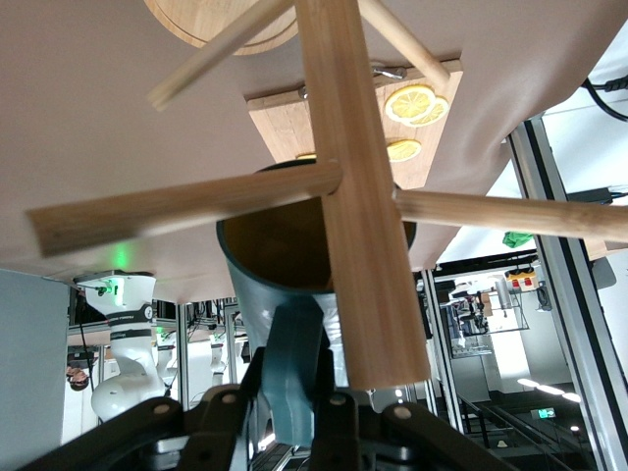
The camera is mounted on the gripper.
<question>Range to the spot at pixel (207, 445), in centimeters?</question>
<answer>Estimated at 9.0 centimeters.</answer>
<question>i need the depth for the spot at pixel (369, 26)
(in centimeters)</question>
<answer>It's about 34.9 centimeters away.</answer>
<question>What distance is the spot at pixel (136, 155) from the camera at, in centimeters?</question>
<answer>About 50.8 centimeters from the camera.</answer>
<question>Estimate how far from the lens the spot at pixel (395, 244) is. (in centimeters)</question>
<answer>Close to 10.8 centimeters.</answer>
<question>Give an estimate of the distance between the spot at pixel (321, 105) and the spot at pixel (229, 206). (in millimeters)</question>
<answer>About 51 millimeters.</answer>
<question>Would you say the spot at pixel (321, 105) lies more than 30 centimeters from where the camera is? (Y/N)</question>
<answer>N</answer>
